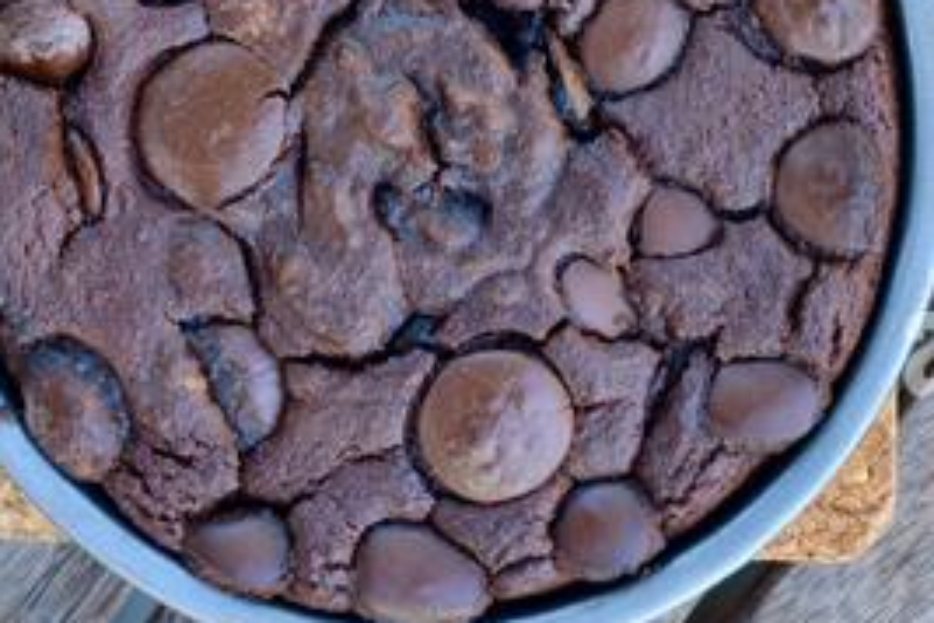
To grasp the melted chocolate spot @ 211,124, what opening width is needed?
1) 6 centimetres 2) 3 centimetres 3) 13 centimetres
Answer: 2
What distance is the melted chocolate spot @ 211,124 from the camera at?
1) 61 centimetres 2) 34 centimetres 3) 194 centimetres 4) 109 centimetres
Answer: 1
